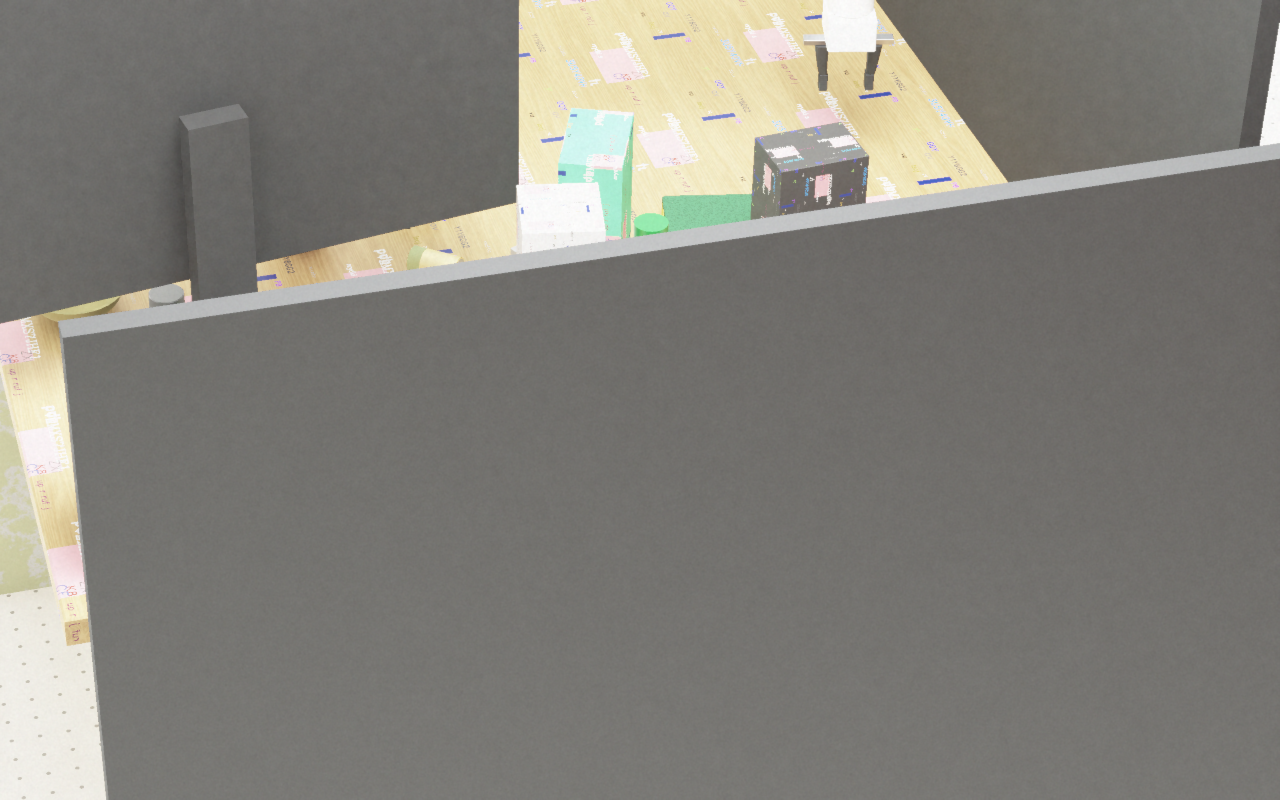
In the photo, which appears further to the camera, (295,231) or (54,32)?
(295,231)

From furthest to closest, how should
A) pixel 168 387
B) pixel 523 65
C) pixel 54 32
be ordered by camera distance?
pixel 523 65
pixel 54 32
pixel 168 387

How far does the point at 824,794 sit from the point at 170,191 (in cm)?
79.8

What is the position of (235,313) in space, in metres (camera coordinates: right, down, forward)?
(-0.269, -0.058, 2.141)

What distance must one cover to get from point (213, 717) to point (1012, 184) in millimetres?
695

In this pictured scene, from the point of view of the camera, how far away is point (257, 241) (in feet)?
9.550

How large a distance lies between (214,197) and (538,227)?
0.287 metres

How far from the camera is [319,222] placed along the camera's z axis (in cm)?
293.0

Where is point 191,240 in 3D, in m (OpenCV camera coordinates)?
(-0.399, -0.142, 2.861)

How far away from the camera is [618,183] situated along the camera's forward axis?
9.753 ft

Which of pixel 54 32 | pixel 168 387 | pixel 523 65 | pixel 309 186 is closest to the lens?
pixel 168 387

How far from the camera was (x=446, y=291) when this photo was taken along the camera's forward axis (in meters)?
2.181

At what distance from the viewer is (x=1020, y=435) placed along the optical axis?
241.3 centimetres

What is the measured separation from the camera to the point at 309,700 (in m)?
2.358

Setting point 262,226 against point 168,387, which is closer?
point 168,387

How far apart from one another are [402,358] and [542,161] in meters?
1.101

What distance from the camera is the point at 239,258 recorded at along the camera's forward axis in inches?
113.36

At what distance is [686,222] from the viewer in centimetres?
315.0

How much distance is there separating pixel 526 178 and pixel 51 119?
640 millimetres

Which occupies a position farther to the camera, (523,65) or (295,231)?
(523,65)

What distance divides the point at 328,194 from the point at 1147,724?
878 mm

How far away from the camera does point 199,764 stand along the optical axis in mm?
2363

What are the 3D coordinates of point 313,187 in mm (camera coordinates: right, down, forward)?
(-295, -192, 2905)
